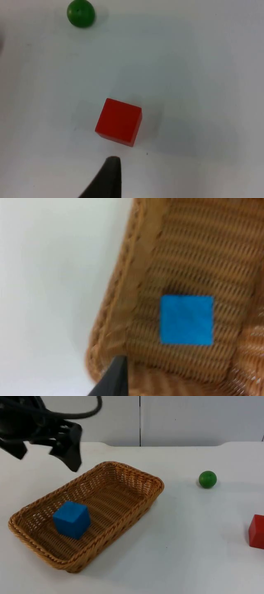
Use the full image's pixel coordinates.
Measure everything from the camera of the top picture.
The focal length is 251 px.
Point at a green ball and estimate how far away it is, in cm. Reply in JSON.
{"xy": [80, 12], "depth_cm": 40.5}
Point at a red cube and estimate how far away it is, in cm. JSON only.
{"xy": [119, 122], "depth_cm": 32.5}
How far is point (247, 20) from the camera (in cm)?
42.0
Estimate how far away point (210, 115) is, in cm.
37.2
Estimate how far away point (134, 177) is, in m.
0.35
